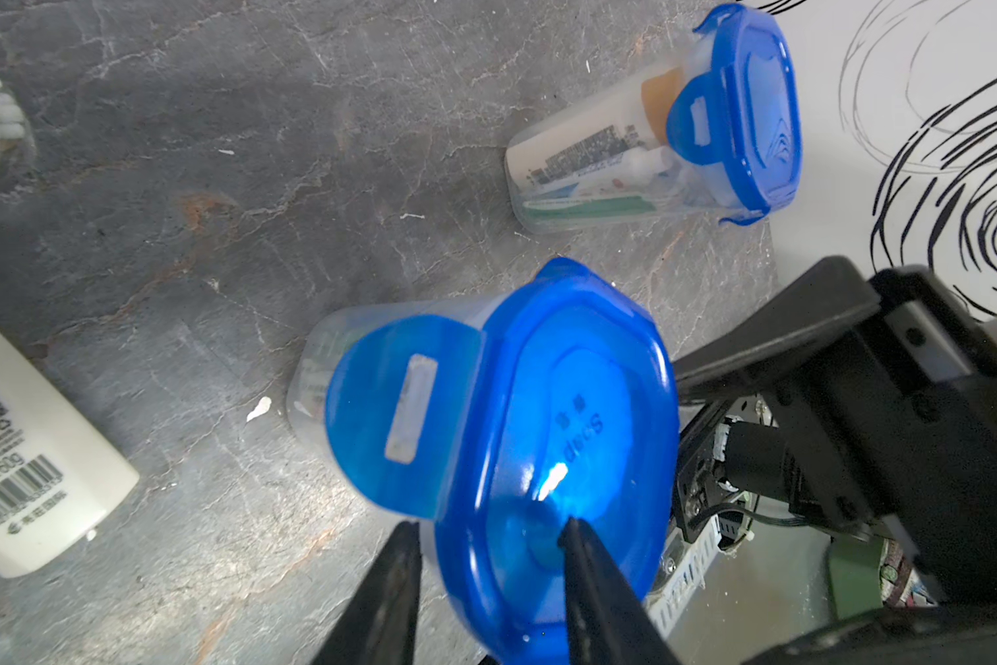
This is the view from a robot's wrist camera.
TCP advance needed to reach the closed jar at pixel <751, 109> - 13.1 centimeters
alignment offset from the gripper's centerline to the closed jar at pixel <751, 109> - 10.8 centimeters to the right, 6.6 centimeters up
